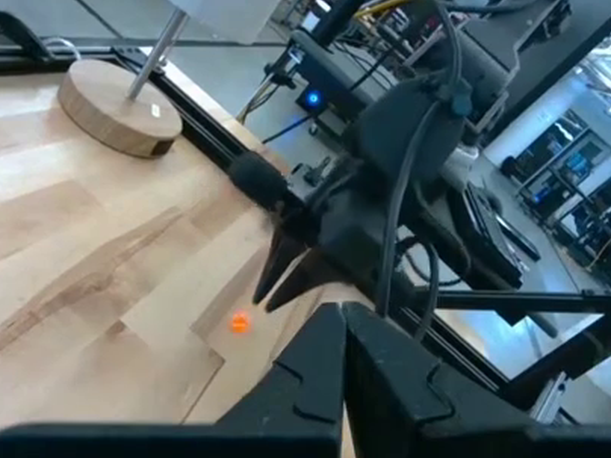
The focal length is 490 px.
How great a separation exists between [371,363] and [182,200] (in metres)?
0.498

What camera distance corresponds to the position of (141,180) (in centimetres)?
52.6

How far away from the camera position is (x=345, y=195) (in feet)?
1.236

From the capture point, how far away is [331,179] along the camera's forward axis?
1.320ft

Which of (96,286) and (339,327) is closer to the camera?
(339,327)

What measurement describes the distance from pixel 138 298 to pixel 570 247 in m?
5.223

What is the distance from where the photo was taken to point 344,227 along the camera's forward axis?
35.3 centimetres

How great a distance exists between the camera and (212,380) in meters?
0.393

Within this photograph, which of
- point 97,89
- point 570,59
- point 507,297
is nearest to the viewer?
point 97,89

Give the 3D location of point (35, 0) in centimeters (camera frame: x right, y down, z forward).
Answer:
(-137.5, -116.2, 246.1)

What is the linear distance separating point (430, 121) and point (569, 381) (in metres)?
0.496

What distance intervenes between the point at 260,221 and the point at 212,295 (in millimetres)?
184

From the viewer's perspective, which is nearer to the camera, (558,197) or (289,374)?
(289,374)

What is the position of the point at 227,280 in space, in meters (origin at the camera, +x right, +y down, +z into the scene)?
(-0.080, 0.053, 0.499)

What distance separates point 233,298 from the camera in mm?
485

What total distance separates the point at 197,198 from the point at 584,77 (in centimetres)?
528.8

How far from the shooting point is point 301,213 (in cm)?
39.0

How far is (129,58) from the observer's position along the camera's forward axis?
26.44 inches

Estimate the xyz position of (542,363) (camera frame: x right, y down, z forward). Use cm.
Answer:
(31.7, 18.1, 65.6)

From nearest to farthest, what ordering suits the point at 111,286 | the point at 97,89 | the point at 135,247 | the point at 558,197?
the point at 111,286 < the point at 135,247 < the point at 97,89 < the point at 558,197

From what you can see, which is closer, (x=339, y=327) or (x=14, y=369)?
(x=339, y=327)

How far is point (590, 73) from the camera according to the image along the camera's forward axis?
478.0cm

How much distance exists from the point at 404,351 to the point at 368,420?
0.013 meters
